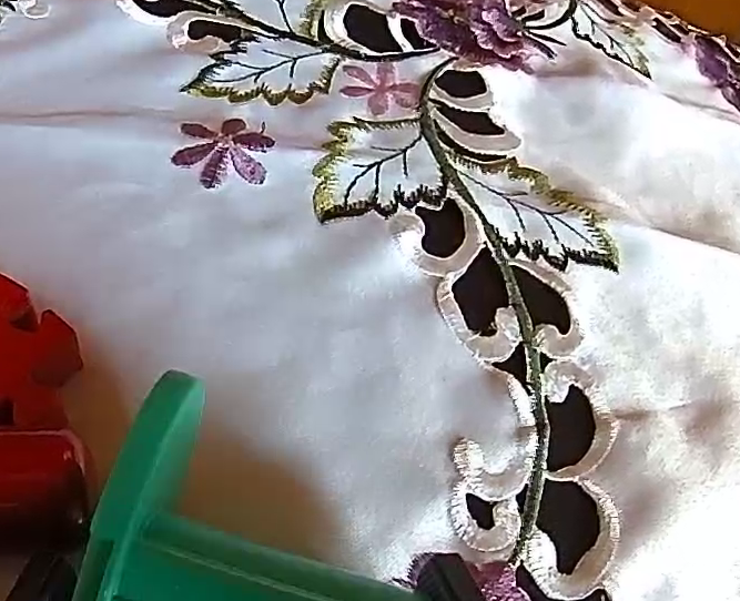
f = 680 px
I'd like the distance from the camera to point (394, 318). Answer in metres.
0.170
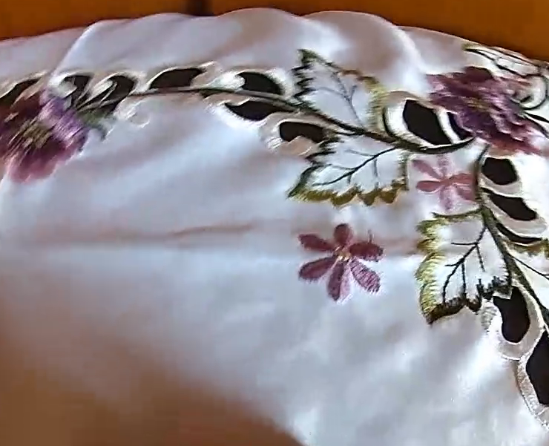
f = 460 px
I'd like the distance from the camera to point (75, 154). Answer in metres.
0.170
